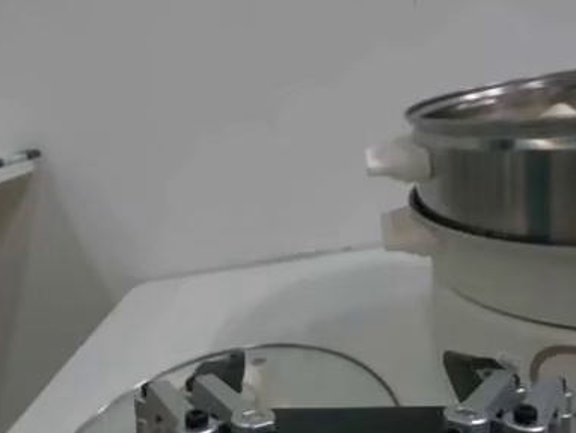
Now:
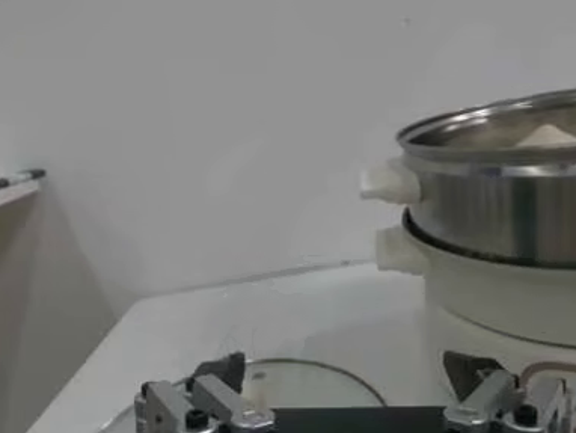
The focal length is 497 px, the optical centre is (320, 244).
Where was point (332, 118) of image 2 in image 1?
[335, 99]
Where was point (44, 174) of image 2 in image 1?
[39, 154]
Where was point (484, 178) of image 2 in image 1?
[497, 152]
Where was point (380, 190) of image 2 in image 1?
[388, 167]
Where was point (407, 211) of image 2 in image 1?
[415, 191]
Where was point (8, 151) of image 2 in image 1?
[2, 131]
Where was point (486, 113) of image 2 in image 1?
[498, 93]
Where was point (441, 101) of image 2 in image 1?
[448, 84]
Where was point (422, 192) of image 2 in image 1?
[432, 168]
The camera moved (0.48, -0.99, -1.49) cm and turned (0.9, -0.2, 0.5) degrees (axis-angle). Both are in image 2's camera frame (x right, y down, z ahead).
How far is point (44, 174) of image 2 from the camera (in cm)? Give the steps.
In image 1: (39, 154)
Lens distortion: small
Without the rotation = (39, 154) rotated by (-0.9, 0.2, -0.5) degrees = (41, 165)
Parallax in y = 165 − 174 = -9 px, too small to triangulate
Depth by eye ≈ 71.9 cm
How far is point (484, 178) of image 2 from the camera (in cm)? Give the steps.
In image 1: (497, 152)
Lens distortion: small
Without the rotation = (497, 152) rotated by (-0.9, 0.2, -0.5) degrees = (498, 158)
Parallax in y = 158 − 178 = -20 px
Pixels from centre = 158 − 244 = -86 px
Depth = (focal length × move down − pixels from centre × move ahead) ÷ parallax = (497 × (-0.99) − (-86) × (-1.49)) ÷ (-20) = (-492.03 − 128.14) ÷ (-20) = -620.17 ÷ (-20) = 31.0 cm
